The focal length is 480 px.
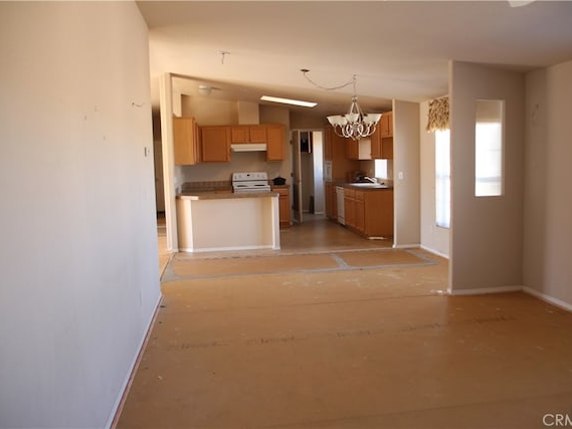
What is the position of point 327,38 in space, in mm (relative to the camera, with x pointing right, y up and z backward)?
(356, 1516, -4134)

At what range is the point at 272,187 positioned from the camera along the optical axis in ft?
32.2

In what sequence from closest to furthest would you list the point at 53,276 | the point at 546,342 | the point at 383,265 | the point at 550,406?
the point at 53,276, the point at 550,406, the point at 546,342, the point at 383,265

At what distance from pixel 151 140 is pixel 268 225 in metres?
3.16

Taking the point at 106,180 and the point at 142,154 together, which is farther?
the point at 142,154

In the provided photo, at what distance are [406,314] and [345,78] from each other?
3094 millimetres

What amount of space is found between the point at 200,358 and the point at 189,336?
1.56 feet

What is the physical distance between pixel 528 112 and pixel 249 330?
3466 mm

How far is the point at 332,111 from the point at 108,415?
8353 mm

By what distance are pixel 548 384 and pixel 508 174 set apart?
2.52 metres

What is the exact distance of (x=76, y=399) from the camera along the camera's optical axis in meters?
2.02

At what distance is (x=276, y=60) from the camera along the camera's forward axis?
526cm

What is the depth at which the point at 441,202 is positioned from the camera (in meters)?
6.80

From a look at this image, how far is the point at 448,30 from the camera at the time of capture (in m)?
3.64

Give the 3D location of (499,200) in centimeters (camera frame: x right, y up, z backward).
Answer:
(218, 14, -488)

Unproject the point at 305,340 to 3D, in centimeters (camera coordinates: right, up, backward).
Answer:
(15, -99, -377)

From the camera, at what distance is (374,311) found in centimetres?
441

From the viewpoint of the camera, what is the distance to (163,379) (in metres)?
3.16

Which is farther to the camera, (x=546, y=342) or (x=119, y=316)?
(x=546, y=342)

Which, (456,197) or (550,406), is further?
(456,197)

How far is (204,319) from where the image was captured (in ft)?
14.1

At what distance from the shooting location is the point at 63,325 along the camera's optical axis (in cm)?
189

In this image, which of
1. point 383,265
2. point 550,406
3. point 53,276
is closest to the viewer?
point 53,276
